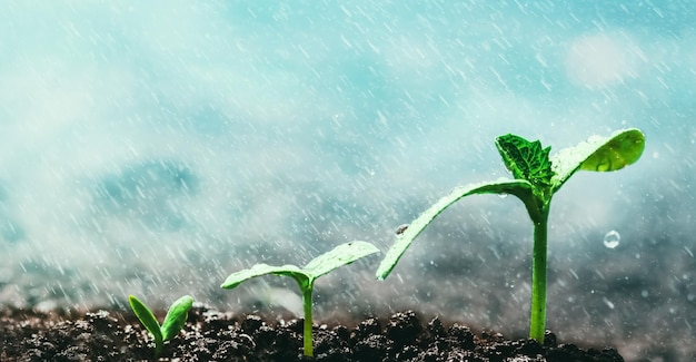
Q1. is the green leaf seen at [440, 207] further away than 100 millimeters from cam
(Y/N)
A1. Y

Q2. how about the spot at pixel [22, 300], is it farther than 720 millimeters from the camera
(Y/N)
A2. N

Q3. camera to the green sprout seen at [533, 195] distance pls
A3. Approximately 362 millimeters.

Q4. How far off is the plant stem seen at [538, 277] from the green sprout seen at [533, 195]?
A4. About 27 millimeters.

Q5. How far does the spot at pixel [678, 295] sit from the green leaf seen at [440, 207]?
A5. I'd say 122 millimeters.

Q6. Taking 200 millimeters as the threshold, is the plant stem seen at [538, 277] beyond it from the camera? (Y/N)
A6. Y

